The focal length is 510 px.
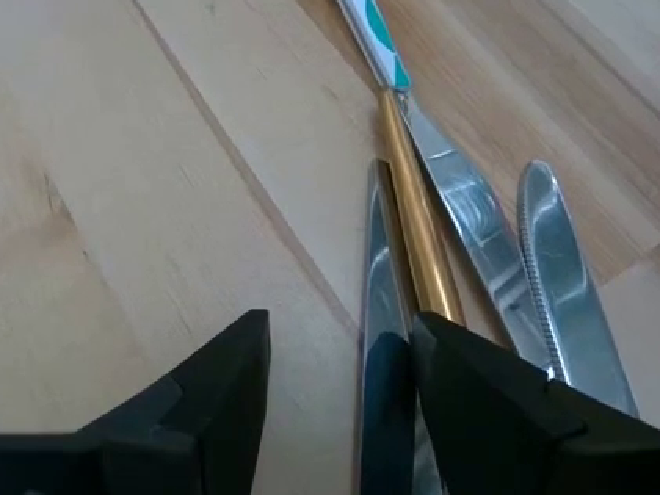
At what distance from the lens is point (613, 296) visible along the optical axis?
0.133m

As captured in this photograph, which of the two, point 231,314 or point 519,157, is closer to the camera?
point 231,314

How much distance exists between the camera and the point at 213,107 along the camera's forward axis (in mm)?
135

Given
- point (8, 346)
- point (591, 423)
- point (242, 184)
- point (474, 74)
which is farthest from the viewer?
point (474, 74)

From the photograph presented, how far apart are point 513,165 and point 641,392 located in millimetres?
65

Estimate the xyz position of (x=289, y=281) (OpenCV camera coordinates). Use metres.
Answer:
(-0.010, 0.008, 0.119)

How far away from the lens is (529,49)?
0.166 m

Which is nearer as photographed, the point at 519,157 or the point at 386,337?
the point at 386,337

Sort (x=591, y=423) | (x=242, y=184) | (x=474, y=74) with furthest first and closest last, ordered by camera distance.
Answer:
(x=474, y=74), (x=242, y=184), (x=591, y=423)

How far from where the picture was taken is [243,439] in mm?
78

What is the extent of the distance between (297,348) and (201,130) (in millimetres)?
62

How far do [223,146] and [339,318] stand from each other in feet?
0.176

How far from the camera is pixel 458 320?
11.6cm

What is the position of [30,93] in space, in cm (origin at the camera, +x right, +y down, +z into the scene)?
(-7.8, -4.0, 12.6)

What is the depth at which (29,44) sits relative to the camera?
0.434ft

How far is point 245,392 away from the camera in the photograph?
0.253 ft

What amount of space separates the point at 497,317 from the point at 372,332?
3.2 cm

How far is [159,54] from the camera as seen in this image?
5.46 inches

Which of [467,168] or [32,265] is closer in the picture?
[32,265]

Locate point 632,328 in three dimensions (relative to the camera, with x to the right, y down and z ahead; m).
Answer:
(0.075, 0.020, 0.130)

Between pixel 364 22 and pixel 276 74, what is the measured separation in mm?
31

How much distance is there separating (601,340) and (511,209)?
1.53 inches

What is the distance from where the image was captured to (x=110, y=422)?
0.060 metres
